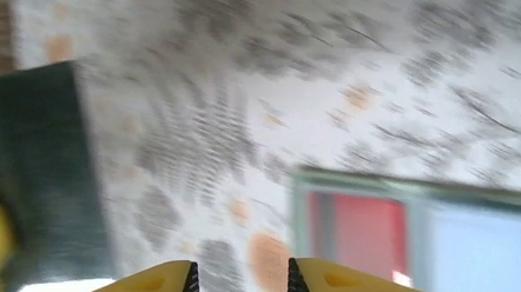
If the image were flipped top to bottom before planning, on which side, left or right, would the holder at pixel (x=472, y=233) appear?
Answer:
right
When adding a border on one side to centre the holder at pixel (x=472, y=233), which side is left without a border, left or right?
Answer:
left
